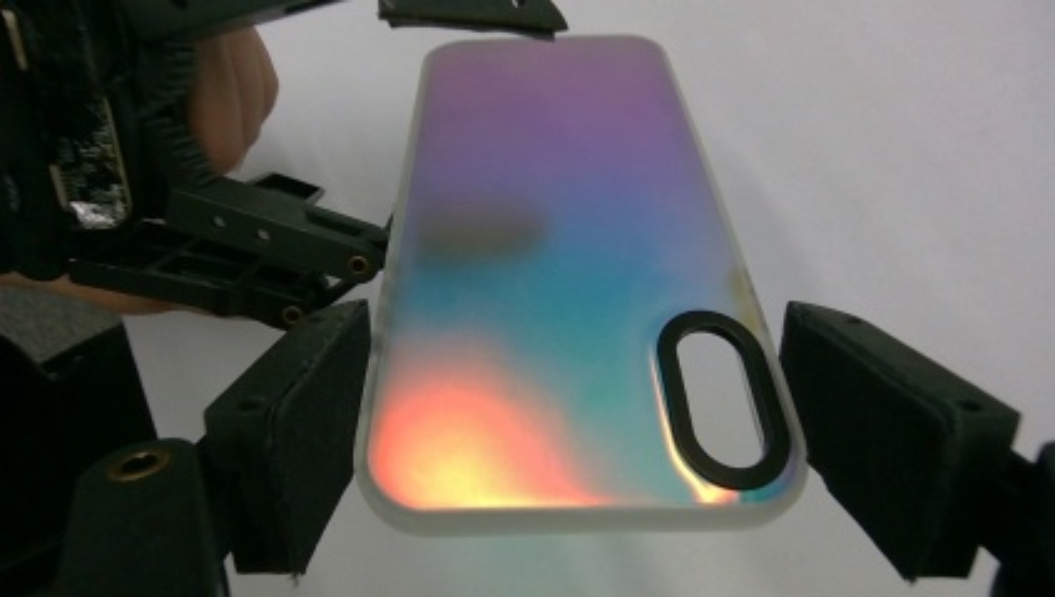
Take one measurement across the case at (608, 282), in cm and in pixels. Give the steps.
Real size ≈ 6.6 cm
Edge pixels: (383, 287), (751, 279)
Size in the image = √((751 - 383)² + (287 - 279)²) = 368 px
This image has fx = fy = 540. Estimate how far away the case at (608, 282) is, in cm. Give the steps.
Distance from the camera = focal length × real size / size in the image = 540 × 6.6 / 368 = 9.7 cm
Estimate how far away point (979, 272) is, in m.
0.24
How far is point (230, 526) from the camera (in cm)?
6.7
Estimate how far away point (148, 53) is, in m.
0.12
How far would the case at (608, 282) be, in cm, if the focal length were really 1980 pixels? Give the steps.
Distance from the camera = focal length × real size / size in the image = 1980 × 6.6 / 368 = 35.5 cm
